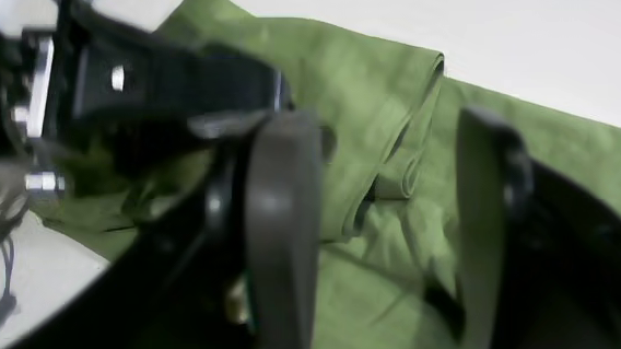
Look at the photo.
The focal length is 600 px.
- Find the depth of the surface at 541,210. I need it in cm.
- 8.3 cm
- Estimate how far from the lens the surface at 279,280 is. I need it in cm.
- 9.0 cm
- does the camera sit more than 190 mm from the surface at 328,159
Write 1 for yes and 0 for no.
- 1
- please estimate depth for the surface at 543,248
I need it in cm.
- 8.0 cm
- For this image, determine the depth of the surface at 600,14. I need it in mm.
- 362 mm
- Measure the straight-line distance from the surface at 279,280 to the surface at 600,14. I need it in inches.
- 13.9 in
